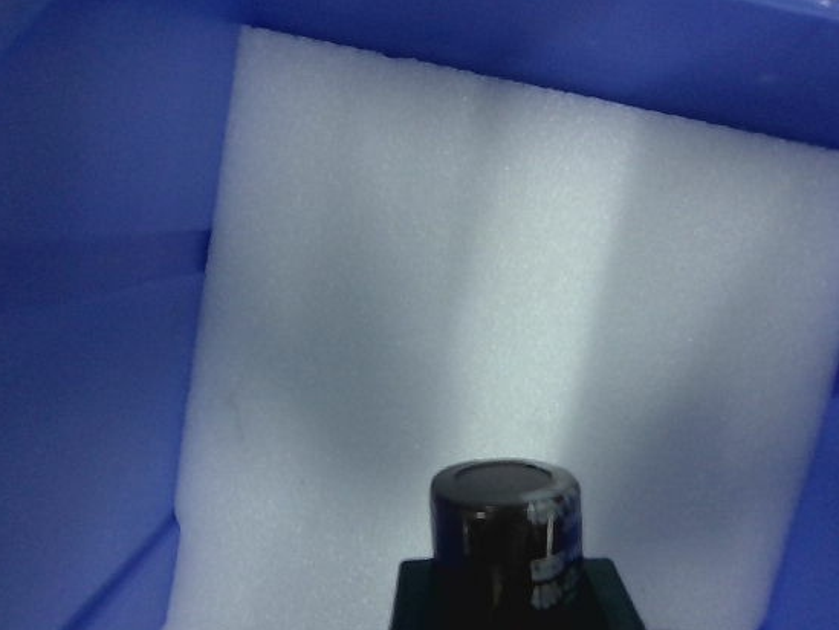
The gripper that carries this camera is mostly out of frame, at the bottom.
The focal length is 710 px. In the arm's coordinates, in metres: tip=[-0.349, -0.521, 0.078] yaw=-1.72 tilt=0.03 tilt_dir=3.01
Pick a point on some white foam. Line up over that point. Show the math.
White foam: at (465, 251)
Going straight down, the gripper lands at: (506, 601)
Error right in the picture ≈ -0.007 m
Error up in the picture ≈ 0.079 m
Picture right, in the arm's axes = (cos(yaw), sin(yaw)) = (cos(-1.72), sin(-1.72)) = (-0.149, -0.989)
Picture up, in the arm's axes = (-sin(yaw), cos(yaw)) = (0.989, -0.149)
Move = error right × picture right + error up × picture up = -0.007 × (-0.149, -0.989) + 0.079 × (0.989, -0.149) = (0.079, -0.005) m
Target = tip + move = (-0.349, -0.521) + (0.079, -0.005) = (-0.270, -0.526) m
Distance to move = √(0.079² + (-0.005)²) = 0.079 m
Already lined up (within 0.02 m)? 0.079 ≥ 0.02, so no
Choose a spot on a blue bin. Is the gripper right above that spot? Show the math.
Blue bin: at (83, 280)
Going straight down, the gripper lands at: (506, 601)
Error right in the picture ≈ -0.090 m
Error up in the picture ≈ 0.073 m
Picture right, in the arm's axes = (cos(yaw), sin(yaw)) = (cos(-1.72), sin(-1.72)) = (-0.149, -0.989)
Picture up, in the arm's axes = (-sin(yaw), cos(yaw)) = (0.989, -0.149)
Move = error right × picture right + error up × picture up = -0.090 × (-0.149, -0.989) + 0.073 × (0.989, -0.149) = (0.086, 0.078) m
Target = tip + move = (-0.349, -0.521) + (0.086, 0.078) = (-0.263, -0.443) m
Distance to move = √(0.086² + 0.078²) = 0.116 m
Lined up (within 0.02 m)? 0.116 ≥ 0.02, so no
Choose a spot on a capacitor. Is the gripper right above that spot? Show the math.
Capacitor: at (508, 561)
Going straight down, the gripper lands at: (506, 601)
Error right in the picture ≈ -0.001 m
Error up in the picture ≈ 0.021 m
Picture right, in the arm's axes = (cos(yaw), sin(yaw)) = (cos(-1.72), sin(-1.72)) = (-0.149, -0.989)
Picture up, in the arm's axes = (-sin(yaw), cos(yaw)) = (0.989, -0.149)
Move = error right × picture right + error up × picture up = -0.001 × (-0.149, -0.989) + 0.021 × (0.989, -0.149) = (0.021, -0.002) m
Target = tip + move = (-0.349, -0.521) + (0.021, -0.002) = (-0.328, -0.523) m
Distance to move = √(0.021² + (-0.002)²) = 0.021 m
Lined up (within 0.02 m)? 0.021 ≥ 0.02, so no
